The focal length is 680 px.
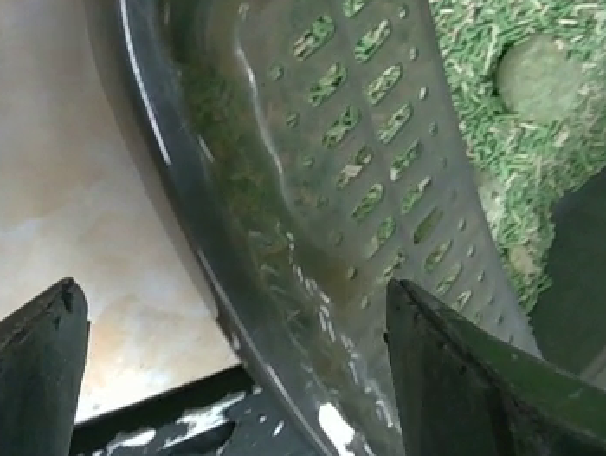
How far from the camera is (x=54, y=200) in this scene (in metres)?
0.18

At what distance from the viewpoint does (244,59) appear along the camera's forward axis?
12.1 centimetres

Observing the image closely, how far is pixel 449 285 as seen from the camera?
183mm

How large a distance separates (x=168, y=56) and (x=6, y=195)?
84 millimetres

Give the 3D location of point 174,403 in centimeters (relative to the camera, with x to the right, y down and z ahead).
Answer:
(-4.5, 6.1, 23.4)

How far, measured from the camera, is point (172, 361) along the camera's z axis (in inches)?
8.98

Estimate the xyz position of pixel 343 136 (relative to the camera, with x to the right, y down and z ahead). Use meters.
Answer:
(0.008, -0.019, 0.143)

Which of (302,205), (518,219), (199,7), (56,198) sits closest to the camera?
(199,7)

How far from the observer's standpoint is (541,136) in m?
0.30

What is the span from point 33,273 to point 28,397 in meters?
0.09

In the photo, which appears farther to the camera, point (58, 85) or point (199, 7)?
point (58, 85)

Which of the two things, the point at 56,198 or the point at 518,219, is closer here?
the point at 56,198

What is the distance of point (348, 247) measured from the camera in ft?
0.50

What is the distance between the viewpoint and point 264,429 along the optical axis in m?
0.26

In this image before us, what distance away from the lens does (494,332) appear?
0.674ft

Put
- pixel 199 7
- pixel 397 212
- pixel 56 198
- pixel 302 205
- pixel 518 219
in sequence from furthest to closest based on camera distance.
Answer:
1. pixel 518 219
2. pixel 56 198
3. pixel 397 212
4. pixel 302 205
5. pixel 199 7

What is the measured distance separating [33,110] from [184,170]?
7.3 centimetres

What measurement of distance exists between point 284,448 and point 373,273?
0.14 meters

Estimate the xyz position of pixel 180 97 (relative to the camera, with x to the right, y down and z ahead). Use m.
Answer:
(-0.022, -0.023, 0.119)

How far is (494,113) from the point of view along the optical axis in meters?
0.28

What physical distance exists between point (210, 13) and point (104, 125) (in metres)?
0.08

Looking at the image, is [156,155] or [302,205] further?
[302,205]

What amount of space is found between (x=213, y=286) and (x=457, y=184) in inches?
2.85
